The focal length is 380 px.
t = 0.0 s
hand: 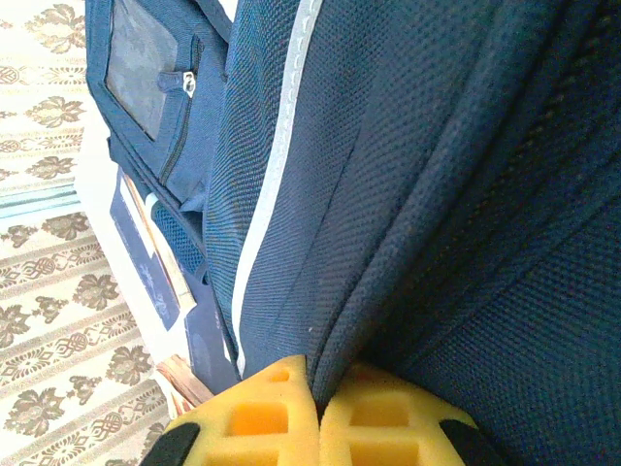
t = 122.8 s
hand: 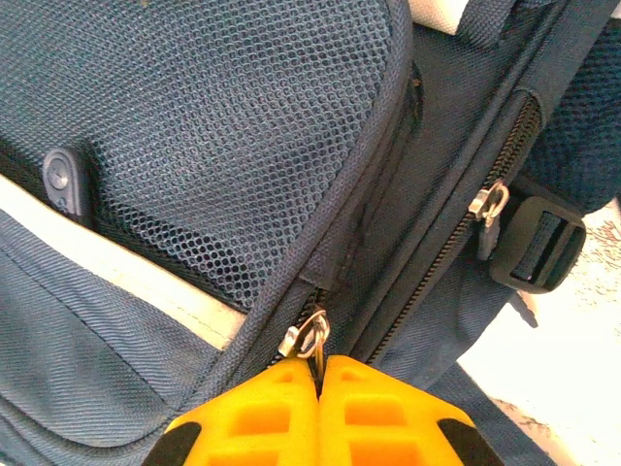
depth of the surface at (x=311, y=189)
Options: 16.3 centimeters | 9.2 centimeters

9.2 centimeters

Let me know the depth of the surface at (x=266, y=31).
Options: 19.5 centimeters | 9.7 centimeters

9.7 centimeters

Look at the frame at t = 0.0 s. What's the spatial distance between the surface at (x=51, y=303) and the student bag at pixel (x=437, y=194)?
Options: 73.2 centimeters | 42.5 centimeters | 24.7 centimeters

73.2 centimeters

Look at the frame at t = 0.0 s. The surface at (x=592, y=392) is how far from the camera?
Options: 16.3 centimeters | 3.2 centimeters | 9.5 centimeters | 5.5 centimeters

5.5 centimeters

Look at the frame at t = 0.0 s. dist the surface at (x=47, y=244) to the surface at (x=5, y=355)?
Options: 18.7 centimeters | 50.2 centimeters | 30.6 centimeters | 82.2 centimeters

18.7 centimeters

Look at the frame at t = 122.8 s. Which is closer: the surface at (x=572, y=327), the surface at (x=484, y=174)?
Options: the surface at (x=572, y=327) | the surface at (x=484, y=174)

the surface at (x=484, y=174)

